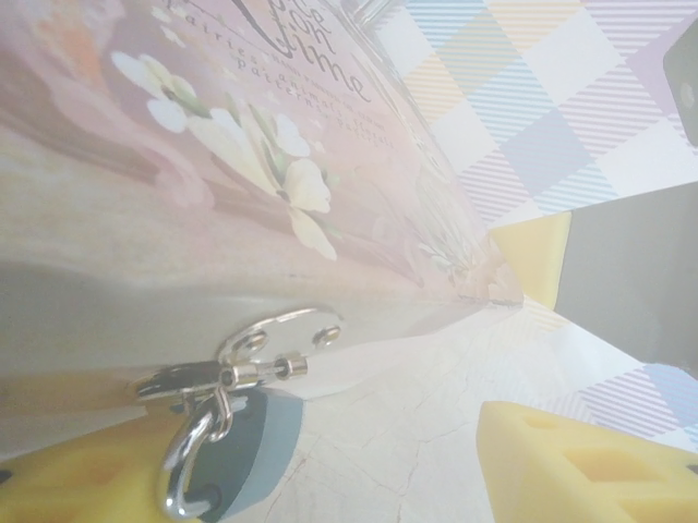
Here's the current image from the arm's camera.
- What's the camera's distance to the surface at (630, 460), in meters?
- 0.067 metres
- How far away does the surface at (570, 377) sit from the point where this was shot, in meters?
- 0.595 metres
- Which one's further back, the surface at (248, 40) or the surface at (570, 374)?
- the surface at (570, 374)
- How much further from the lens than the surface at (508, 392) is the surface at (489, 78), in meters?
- 0.265 metres
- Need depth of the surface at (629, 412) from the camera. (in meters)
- 0.566 metres
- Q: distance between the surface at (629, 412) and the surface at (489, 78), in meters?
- 0.497 metres
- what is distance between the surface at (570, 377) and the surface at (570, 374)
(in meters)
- 0.005 metres
